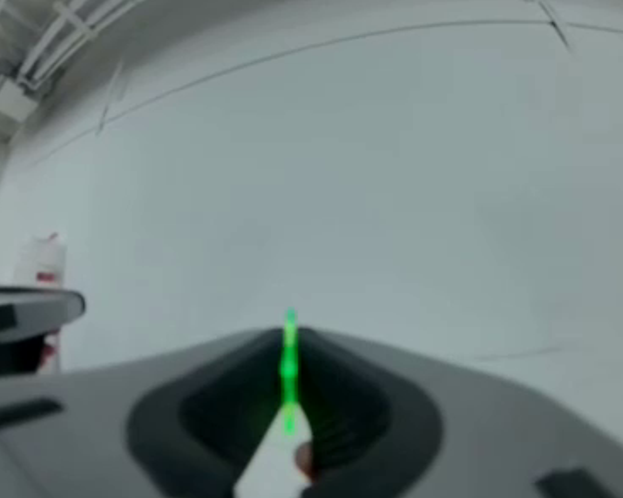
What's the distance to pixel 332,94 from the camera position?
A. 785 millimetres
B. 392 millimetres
A.
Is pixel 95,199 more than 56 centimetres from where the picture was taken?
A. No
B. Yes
B.
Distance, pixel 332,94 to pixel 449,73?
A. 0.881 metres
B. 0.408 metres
B.
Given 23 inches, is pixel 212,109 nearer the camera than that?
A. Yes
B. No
B.
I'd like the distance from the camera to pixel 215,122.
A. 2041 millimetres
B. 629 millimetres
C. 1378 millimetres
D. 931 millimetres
D.
